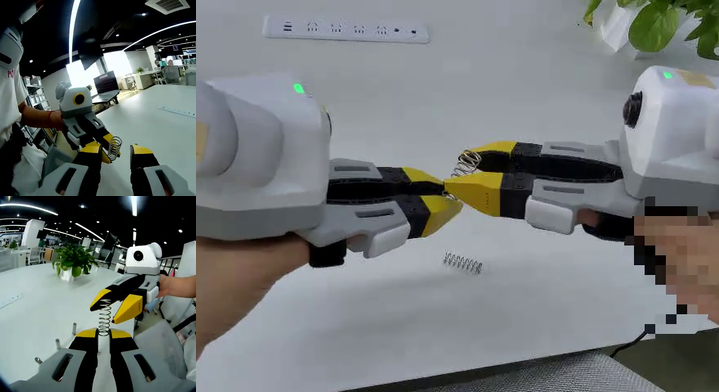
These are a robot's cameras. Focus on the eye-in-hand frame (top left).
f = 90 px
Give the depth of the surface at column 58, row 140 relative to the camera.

208 centimetres

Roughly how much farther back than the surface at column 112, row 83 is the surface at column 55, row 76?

296 centimetres

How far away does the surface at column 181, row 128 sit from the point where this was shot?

23 centimetres

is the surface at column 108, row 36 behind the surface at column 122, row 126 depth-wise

yes

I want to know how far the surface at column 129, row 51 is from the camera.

475 centimetres

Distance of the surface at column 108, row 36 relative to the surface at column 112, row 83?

356 centimetres

